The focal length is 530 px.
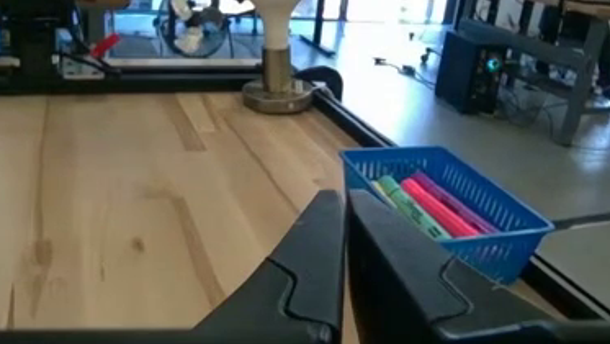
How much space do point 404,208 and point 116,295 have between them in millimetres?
215

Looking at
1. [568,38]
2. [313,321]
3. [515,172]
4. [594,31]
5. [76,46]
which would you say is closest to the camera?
[313,321]

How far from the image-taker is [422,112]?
3.393m

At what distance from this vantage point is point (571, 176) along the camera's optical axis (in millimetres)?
2715

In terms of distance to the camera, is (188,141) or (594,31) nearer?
(188,141)

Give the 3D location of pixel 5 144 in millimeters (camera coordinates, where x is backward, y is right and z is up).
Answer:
(-540, -305, 28)

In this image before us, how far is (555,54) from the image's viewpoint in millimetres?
3163

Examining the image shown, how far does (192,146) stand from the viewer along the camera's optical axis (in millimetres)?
586

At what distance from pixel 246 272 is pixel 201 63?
20.21 inches

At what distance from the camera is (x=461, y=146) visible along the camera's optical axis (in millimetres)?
2930

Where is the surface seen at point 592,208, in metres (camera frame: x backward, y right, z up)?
(-2.409, 1.292, -0.163)

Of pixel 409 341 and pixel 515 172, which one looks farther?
pixel 515 172

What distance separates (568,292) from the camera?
0.386 metres

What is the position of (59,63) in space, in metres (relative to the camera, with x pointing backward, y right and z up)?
(-0.701, -0.329, 0.146)

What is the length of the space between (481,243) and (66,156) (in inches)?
15.84

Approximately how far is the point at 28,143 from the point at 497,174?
7.963ft

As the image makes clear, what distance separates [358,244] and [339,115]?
0.605 meters

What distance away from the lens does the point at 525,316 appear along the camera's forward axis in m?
0.062

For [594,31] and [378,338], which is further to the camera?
[594,31]

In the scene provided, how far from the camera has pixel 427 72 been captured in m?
4.121

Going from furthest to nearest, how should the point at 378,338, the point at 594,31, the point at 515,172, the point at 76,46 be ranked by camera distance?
the point at 594,31 > the point at 515,172 > the point at 76,46 > the point at 378,338

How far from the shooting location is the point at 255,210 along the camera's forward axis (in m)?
0.478

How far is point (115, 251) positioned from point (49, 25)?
0.395 metres
